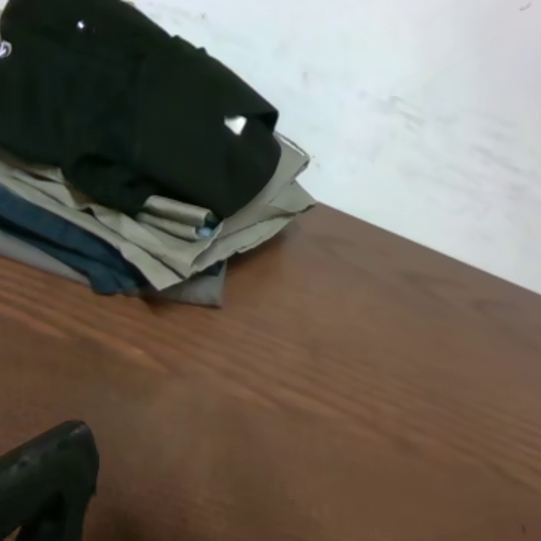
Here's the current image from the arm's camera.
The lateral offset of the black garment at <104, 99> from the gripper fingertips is 152 mm left.
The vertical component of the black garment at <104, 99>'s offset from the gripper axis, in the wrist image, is 32 mm up.
